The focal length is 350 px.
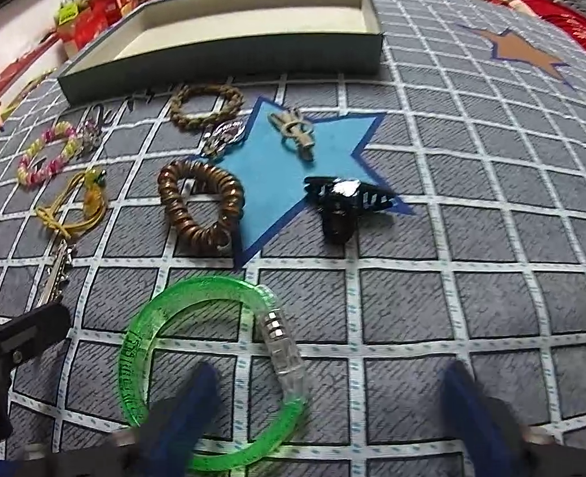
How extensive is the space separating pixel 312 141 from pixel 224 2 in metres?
0.32

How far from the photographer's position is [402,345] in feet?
0.41

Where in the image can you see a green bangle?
(133, 361)

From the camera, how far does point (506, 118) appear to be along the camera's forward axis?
21.1 centimetres

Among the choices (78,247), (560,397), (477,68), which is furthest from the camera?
(477,68)

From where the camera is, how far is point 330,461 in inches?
4.02

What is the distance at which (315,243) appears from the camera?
0.16 meters

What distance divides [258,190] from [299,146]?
35mm

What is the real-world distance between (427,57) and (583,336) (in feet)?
0.86

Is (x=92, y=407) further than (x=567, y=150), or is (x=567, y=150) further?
(x=567, y=150)

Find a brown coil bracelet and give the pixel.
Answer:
(200,201)

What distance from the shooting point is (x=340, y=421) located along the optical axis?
0.361 ft

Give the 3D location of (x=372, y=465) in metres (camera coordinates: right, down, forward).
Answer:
(0.026, 0.078, 0.100)

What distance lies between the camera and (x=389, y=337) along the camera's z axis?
0.13 m

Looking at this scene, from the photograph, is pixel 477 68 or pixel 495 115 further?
pixel 477 68

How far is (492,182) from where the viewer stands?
173 mm

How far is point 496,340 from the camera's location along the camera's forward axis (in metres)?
0.12

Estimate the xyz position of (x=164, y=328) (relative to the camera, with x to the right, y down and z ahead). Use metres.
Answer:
(-0.056, 0.037, 0.138)

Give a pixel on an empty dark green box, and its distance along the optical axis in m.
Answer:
[226, 60], 0.244 m

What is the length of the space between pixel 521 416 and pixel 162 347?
15.0 cm
